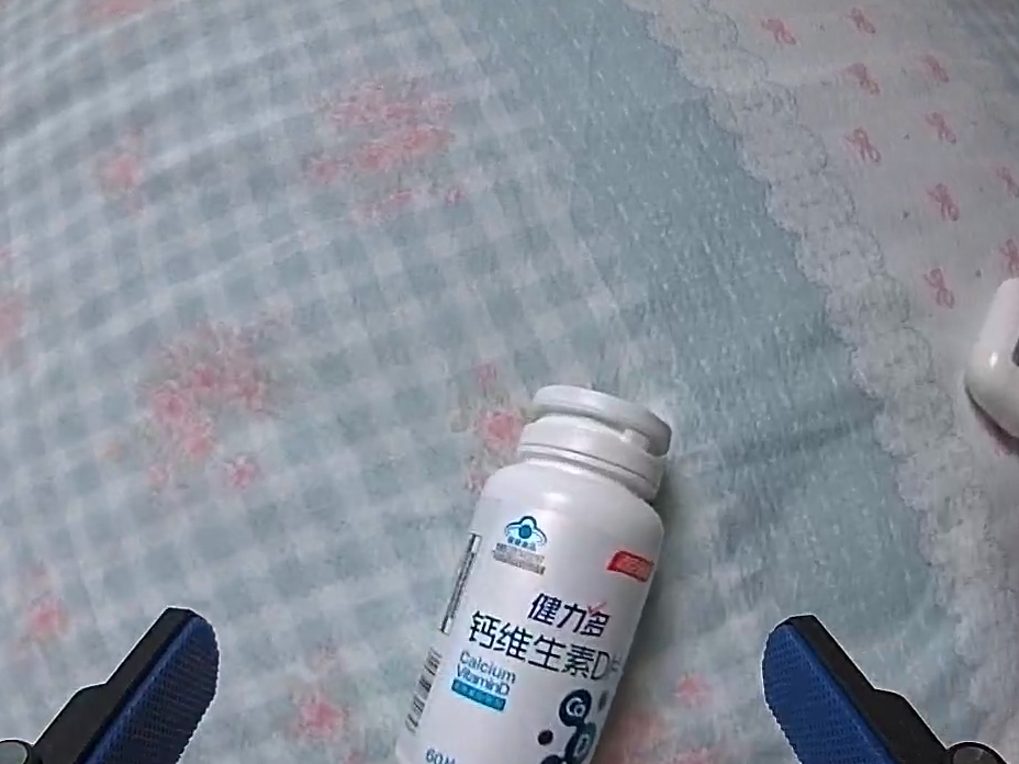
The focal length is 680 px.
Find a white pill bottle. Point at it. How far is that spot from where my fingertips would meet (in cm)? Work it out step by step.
Where the fingertips would meet: pixel (492, 605), depth ~ 13.1 cm
White pill bottle: pixel (533, 647), depth ~ 14.6 cm
Forward = object depth - fingertip depth = 14.6 - 13.1 = 1.5 cm
Right of the fingertips ~ 0.9 cm
Down from the fingertips ~ 1.4 cm
Straight-line distance = sqrt(forward**2 + right**2 + down**2) = sqrt(1.5**2 + 0.9**2 + 1.4**2) = 2.2 cm
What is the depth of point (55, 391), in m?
0.195
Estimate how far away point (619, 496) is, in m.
0.158
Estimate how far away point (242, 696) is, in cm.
18.0
